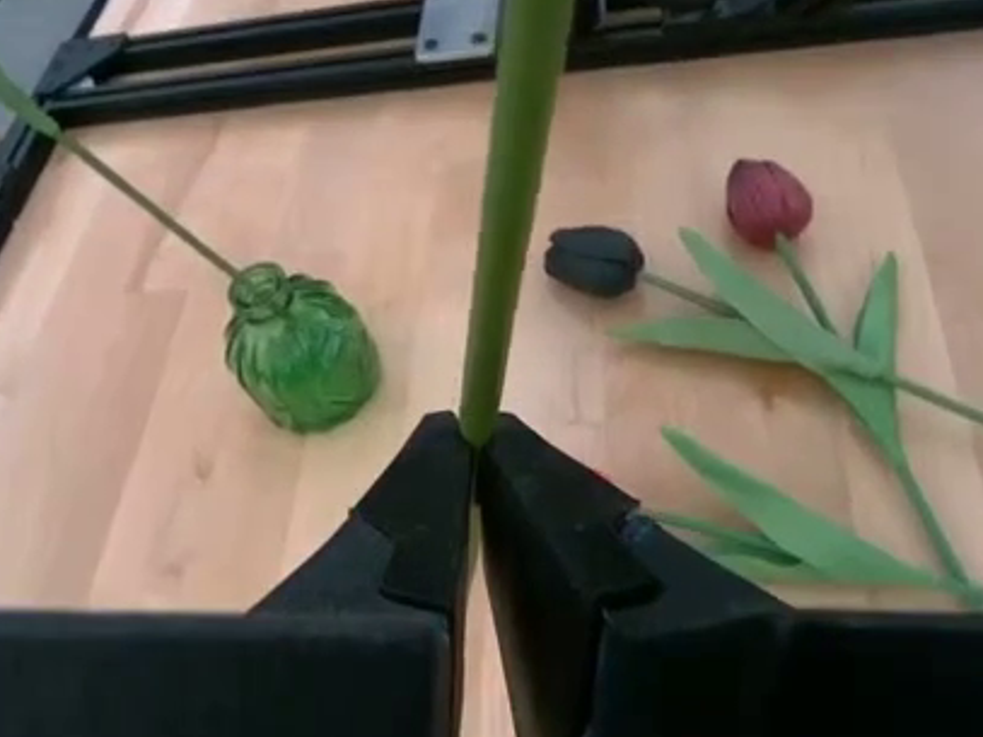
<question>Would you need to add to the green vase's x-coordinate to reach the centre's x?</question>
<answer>yes</answer>
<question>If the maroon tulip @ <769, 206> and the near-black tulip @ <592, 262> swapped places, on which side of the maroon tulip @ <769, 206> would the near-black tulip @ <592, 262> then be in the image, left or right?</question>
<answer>right</answer>
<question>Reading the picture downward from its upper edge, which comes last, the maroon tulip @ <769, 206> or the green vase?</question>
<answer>the green vase</answer>
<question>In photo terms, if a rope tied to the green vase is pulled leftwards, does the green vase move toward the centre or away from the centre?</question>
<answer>away from the centre</answer>
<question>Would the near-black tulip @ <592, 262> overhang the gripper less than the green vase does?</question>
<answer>yes</answer>
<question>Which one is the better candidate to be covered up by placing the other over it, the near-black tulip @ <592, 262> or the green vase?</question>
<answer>the near-black tulip</answer>
